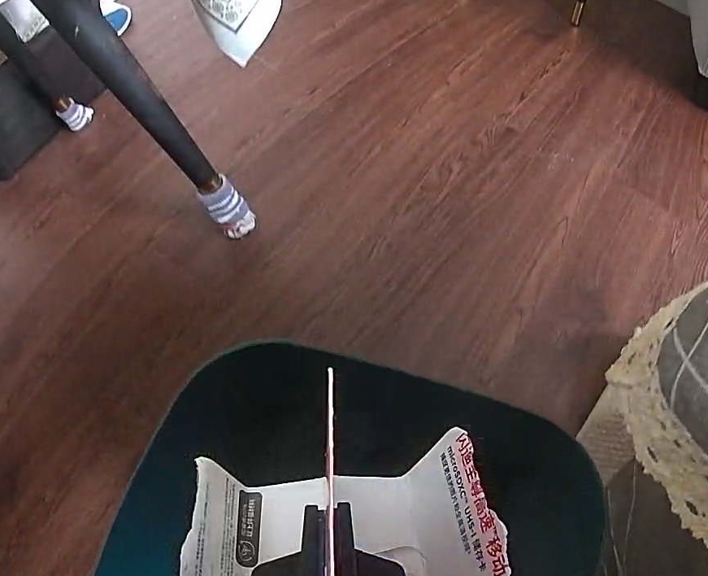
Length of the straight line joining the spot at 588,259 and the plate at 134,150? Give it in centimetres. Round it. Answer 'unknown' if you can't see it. unknown
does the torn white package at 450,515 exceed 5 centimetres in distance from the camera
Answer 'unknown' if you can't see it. yes
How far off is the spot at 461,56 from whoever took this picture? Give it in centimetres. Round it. That's 89 centimetres.
